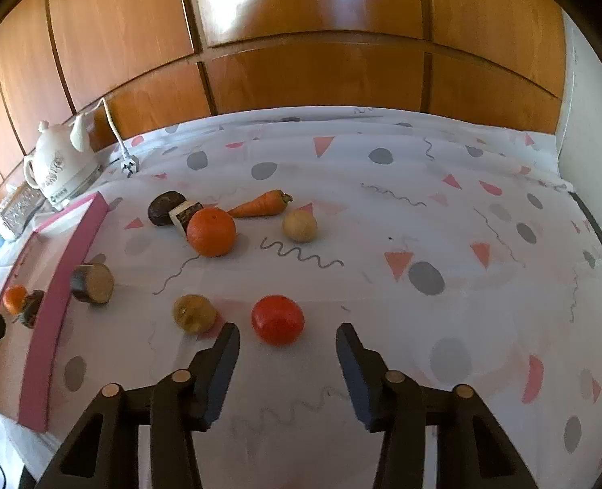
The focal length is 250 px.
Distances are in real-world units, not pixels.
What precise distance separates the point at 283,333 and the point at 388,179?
0.650 feet

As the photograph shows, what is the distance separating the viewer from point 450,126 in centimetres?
33.8

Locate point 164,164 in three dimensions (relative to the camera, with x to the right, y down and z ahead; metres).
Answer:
(-0.190, -0.117, 0.300)

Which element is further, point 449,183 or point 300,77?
point 300,77

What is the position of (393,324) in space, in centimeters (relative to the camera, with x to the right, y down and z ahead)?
(5.7, 4.8, 13.8)

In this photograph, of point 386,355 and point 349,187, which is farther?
point 349,187

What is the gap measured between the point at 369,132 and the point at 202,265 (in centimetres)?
29.4

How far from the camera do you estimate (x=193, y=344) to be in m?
0.135

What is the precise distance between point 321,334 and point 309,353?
0.014m

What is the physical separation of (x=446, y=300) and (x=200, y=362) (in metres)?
0.153

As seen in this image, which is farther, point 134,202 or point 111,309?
point 134,202

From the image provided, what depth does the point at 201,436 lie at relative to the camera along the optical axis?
0.094 metres

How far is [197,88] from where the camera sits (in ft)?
1.175

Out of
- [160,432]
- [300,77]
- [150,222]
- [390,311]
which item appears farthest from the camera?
[300,77]

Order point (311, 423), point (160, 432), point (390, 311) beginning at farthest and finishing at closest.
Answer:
point (390, 311)
point (311, 423)
point (160, 432)

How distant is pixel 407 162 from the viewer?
0.877ft

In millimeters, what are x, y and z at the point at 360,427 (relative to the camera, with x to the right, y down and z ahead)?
(32, 91, 97)

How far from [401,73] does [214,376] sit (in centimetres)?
46.4

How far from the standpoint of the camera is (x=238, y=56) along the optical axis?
32.1 centimetres

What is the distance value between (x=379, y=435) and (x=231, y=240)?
163 millimetres

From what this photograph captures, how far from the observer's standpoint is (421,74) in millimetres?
313

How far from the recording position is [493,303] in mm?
137

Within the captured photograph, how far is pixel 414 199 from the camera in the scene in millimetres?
224
